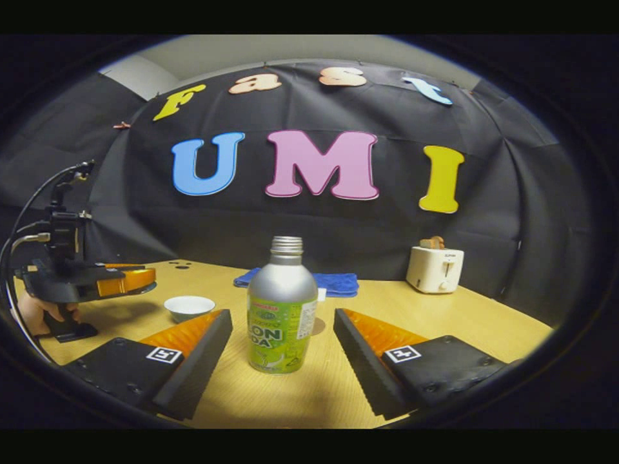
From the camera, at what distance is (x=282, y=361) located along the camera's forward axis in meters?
0.17

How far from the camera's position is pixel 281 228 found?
654 millimetres

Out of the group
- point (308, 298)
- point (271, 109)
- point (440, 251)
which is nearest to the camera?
point (308, 298)

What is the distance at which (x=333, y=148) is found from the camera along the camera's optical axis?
593 mm

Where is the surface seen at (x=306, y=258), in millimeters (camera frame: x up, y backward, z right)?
(-98, -661, -8)

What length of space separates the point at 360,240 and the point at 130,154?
100.4 centimetres

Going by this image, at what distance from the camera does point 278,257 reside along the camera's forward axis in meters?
0.17

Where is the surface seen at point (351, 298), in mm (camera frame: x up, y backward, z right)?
(-181, -468, 104)

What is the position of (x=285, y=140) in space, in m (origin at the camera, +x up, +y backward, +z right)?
(0.338, -0.603, -0.068)

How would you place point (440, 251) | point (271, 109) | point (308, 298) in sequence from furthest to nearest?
point (271, 109) → point (440, 251) → point (308, 298)

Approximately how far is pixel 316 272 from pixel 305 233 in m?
0.15

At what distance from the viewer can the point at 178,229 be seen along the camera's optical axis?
2.204ft

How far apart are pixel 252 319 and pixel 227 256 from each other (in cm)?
58.3

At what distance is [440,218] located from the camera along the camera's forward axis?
583mm

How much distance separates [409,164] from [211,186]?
67.3 centimetres

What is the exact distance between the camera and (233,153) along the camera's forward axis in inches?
24.57

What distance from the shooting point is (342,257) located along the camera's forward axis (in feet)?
2.12

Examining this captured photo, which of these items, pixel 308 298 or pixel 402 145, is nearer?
pixel 308 298

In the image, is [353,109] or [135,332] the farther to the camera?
[353,109]

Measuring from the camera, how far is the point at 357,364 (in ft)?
0.30

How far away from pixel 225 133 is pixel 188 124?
18.9cm

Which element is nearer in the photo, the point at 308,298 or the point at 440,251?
the point at 308,298

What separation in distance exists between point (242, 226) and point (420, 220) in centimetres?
59.0
